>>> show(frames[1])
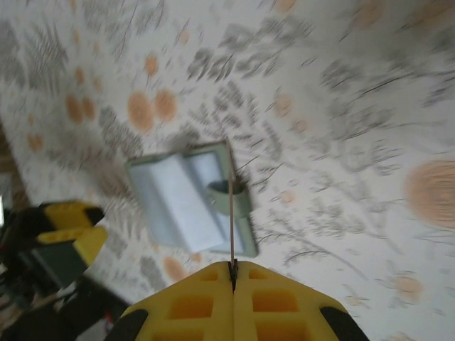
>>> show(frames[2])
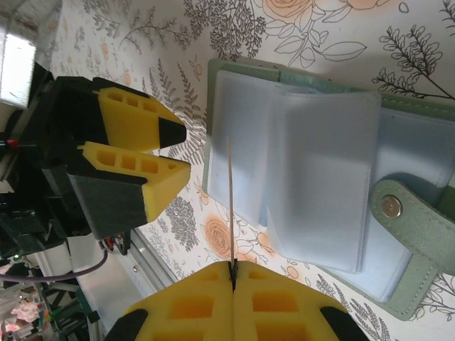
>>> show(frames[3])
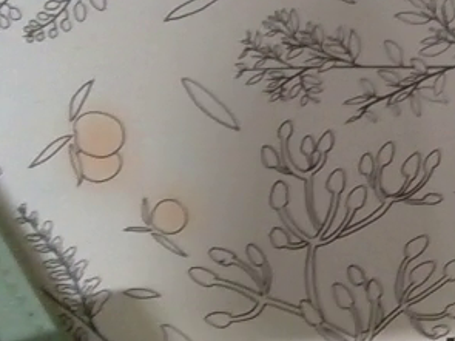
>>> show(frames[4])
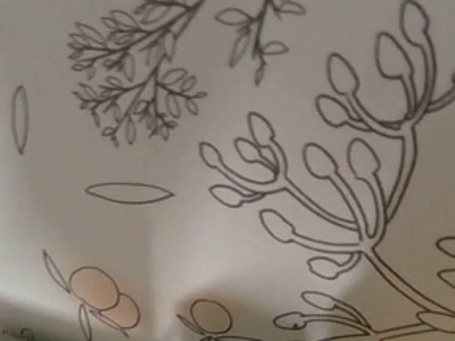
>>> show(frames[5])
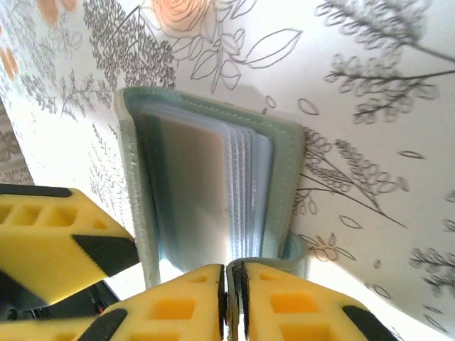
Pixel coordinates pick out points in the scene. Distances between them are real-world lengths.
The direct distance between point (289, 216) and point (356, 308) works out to 37 millimetres.
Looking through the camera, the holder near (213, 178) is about 102 millimetres away.
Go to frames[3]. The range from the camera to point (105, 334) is 124 millimetres.
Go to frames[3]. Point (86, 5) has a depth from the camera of 117 millimetres.
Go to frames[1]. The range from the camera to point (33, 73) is 413 millimetres.
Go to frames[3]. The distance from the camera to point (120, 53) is 118 millimetres.
